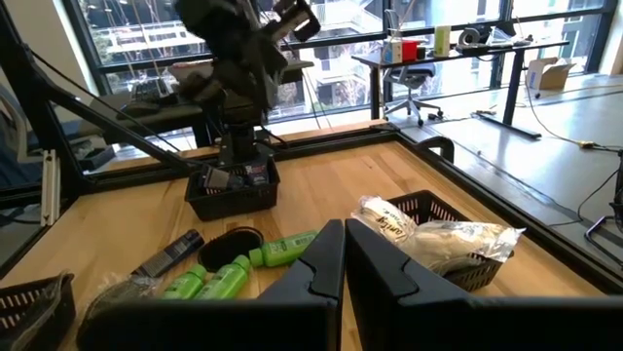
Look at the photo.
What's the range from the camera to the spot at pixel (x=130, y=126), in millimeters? 930 mm, roughly.
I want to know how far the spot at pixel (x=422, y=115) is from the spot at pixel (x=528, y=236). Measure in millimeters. Roughly 3270 mm in a straight line.
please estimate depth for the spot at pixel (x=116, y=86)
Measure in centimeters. It's about 330.9 cm away.
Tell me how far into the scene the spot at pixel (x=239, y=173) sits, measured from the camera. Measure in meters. Approximately 0.600 m.
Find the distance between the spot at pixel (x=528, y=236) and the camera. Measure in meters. 0.422 m from the camera.
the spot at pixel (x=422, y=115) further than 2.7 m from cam yes
